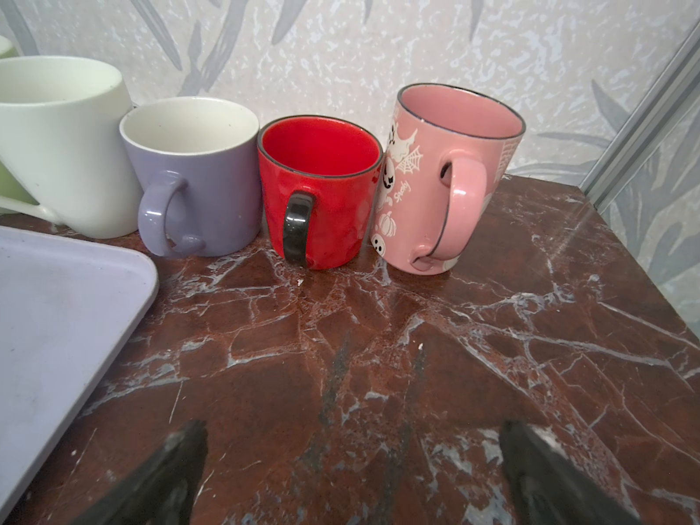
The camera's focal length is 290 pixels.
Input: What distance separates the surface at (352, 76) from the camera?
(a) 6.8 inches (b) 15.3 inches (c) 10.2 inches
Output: (b) 15.3 inches
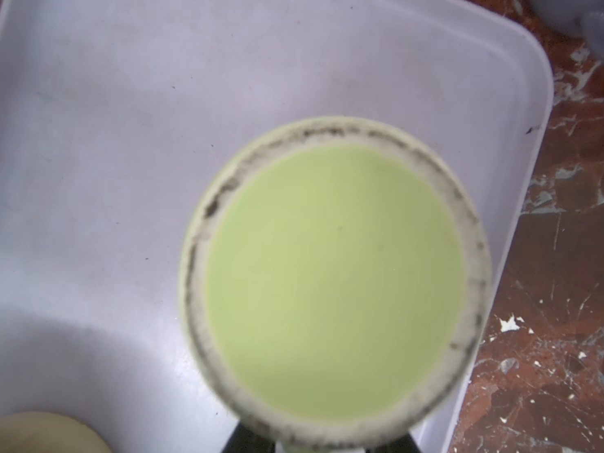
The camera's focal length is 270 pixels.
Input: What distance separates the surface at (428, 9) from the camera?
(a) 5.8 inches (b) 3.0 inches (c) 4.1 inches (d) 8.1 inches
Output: (a) 5.8 inches
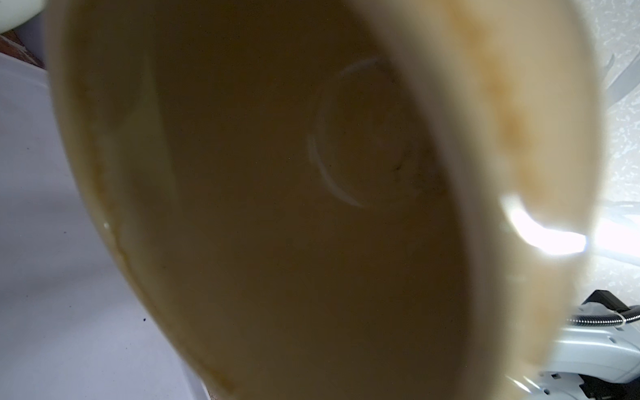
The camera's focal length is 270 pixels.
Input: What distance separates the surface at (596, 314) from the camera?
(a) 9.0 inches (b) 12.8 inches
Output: (b) 12.8 inches
